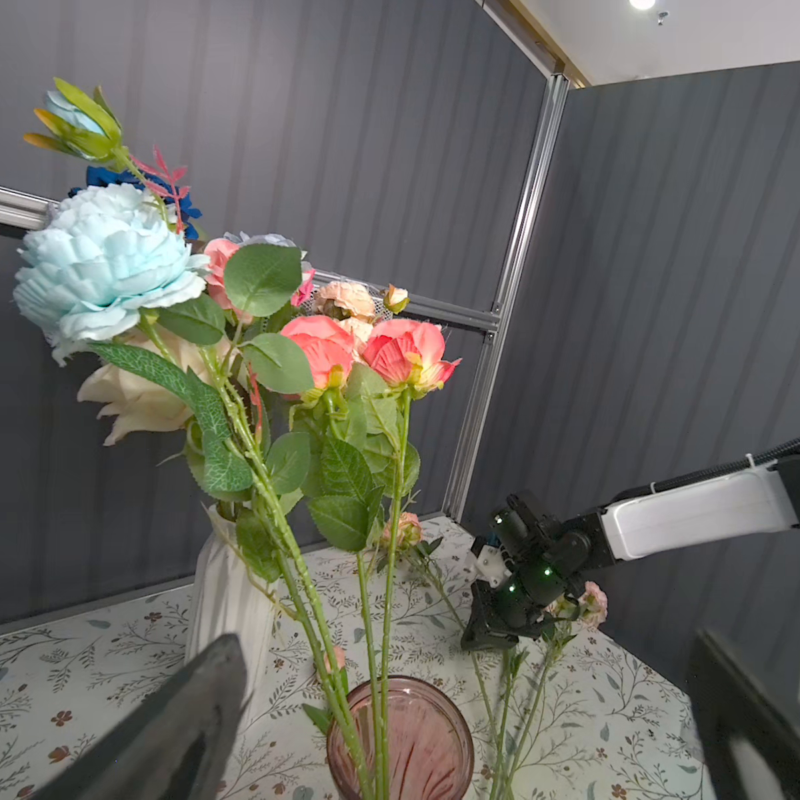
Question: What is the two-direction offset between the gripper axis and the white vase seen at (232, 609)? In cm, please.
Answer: The gripper should go 23cm left and 28cm down.

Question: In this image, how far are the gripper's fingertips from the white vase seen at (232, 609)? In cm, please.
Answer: Something like 44cm.

